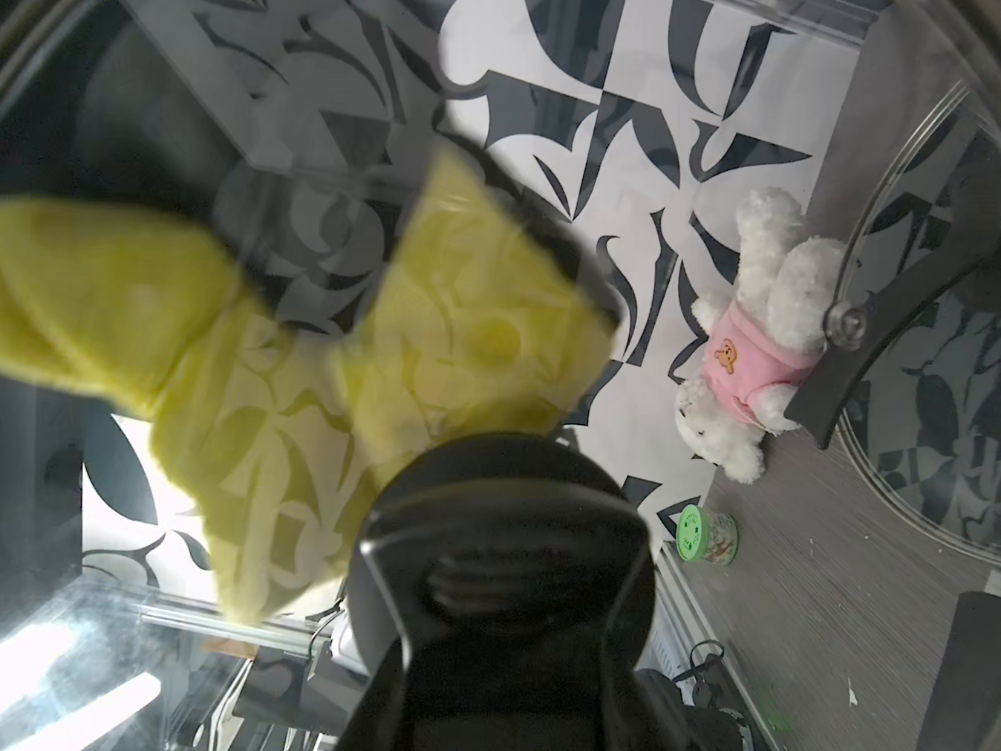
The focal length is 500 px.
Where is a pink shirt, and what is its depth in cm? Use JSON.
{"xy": [744, 365], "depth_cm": 55.2}
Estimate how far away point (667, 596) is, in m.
0.773
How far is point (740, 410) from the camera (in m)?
0.562
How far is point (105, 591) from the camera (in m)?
0.822
